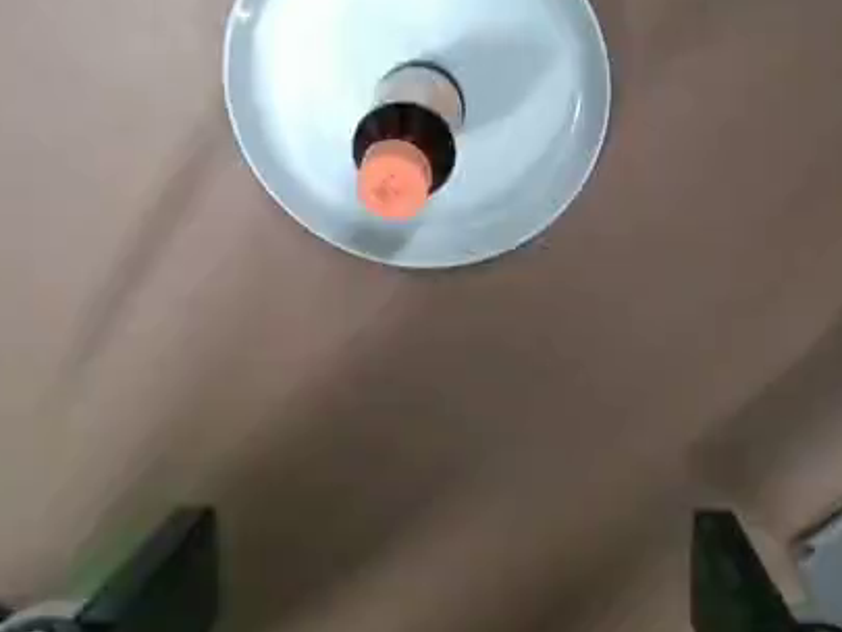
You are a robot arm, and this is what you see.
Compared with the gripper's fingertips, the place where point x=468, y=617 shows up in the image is lower.
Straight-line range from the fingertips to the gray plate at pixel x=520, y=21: 27.4 cm.
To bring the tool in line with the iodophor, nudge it left.
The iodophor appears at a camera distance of 31.3 cm.
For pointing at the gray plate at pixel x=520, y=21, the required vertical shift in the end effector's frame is up.
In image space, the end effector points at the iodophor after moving up.
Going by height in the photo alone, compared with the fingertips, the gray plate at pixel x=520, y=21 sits higher.
